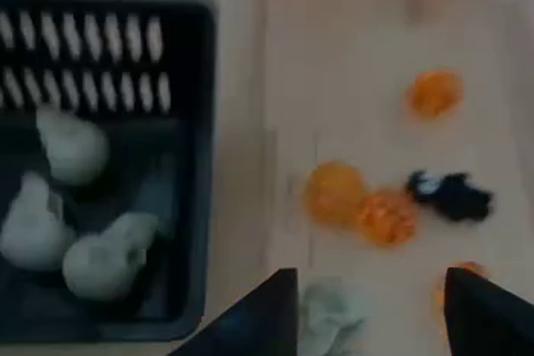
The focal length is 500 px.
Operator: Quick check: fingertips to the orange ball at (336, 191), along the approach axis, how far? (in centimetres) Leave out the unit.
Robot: 8.0
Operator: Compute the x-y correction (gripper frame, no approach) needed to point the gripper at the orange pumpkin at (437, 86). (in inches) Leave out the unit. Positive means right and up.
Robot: (1.5, 1.1)
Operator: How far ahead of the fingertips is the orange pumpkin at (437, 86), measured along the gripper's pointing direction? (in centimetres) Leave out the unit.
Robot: 12.5
